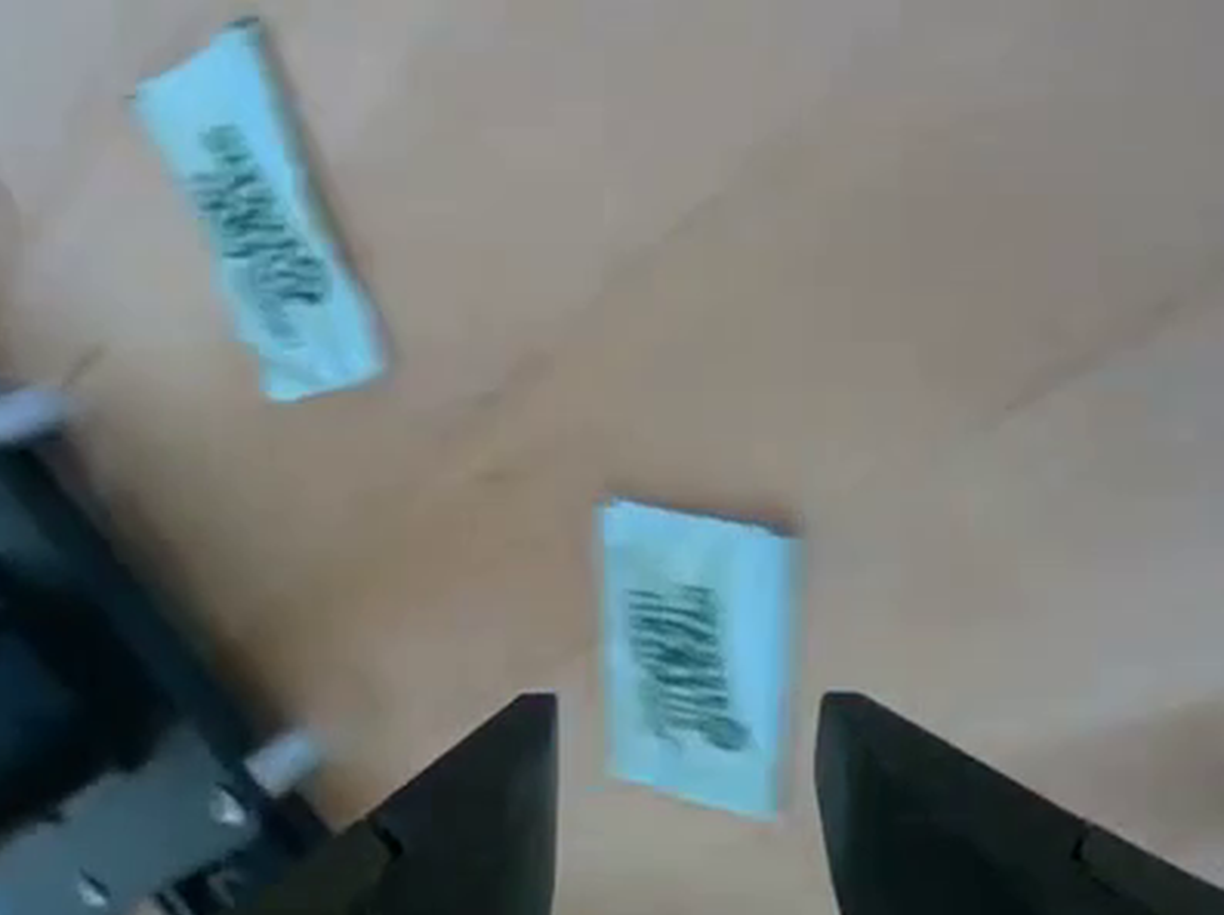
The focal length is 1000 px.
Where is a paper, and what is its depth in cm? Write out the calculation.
Position in the image: (208, 103)
Opposite edges: (195, 59), (325, 389)
Apparent size = sqrt((325 - 195)^2 + (389 - 59)^2) = 355 px
Actual size ≈ 6.2 cm
Depth = focal length * actual size / apparent size = 1000 * 6.2 / 355 = 17.5 cm
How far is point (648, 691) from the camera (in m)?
0.191
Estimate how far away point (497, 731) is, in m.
0.092
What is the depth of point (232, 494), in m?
0.227
